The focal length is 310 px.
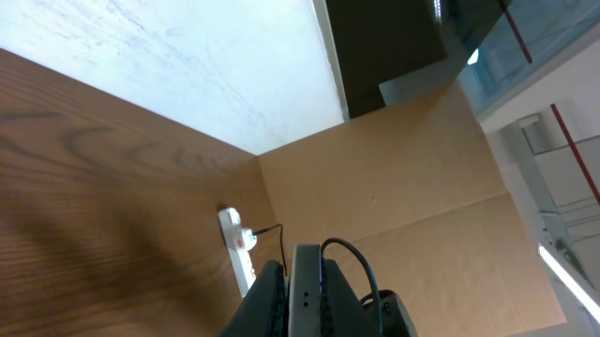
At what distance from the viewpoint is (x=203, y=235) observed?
2.051ft

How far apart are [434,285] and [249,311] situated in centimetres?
105.4

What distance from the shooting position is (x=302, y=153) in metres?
1.123

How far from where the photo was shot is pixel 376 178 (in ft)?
3.445

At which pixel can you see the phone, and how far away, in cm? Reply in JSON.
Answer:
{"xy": [306, 292], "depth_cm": 8.1}

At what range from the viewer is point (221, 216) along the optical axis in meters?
0.714

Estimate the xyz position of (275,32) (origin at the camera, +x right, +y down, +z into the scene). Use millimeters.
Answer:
(-42, -208, 462)

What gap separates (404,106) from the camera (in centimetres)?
105.4

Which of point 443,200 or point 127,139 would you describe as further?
point 443,200

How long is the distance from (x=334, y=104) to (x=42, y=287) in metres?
0.733

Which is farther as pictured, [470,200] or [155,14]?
[470,200]

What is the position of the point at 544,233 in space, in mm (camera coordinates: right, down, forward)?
(2320, 624, 2893)

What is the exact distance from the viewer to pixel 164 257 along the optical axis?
1.610 feet

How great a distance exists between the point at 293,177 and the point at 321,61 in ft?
1.894

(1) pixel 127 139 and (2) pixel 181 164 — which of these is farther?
(2) pixel 181 164

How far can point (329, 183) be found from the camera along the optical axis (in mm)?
1087

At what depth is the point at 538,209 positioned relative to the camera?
2904 millimetres

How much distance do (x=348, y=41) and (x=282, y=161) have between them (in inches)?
21.74
